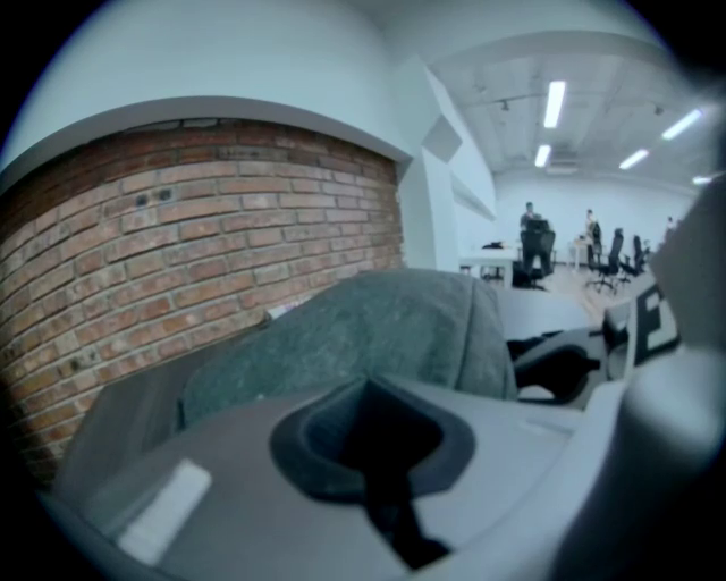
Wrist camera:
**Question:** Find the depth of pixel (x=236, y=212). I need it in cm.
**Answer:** 40.7 centimeters

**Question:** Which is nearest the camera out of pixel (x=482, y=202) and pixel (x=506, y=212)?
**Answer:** pixel (x=482, y=202)

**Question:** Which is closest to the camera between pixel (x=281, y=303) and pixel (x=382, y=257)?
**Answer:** pixel (x=281, y=303)

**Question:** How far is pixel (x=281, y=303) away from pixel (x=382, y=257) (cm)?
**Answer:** 54.8 centimeters

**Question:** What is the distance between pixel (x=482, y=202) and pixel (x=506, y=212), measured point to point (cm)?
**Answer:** 242.3 centimeters

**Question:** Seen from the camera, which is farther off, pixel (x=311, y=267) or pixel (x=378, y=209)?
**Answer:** pixel (x=378, y=209)

